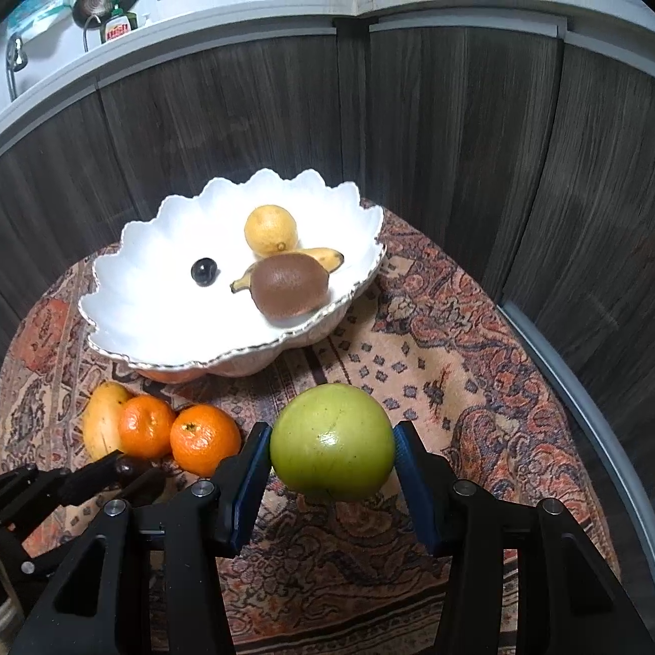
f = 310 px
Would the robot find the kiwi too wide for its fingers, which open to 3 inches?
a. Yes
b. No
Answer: b
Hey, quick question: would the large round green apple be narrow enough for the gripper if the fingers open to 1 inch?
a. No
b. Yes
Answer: a
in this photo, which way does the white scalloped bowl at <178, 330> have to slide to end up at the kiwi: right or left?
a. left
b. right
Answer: b
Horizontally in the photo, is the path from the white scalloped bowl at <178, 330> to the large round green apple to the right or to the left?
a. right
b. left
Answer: a
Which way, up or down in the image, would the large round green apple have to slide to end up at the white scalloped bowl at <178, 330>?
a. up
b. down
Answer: a
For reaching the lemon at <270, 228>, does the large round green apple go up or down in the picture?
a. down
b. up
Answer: b
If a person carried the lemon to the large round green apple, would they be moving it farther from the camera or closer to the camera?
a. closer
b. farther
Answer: a
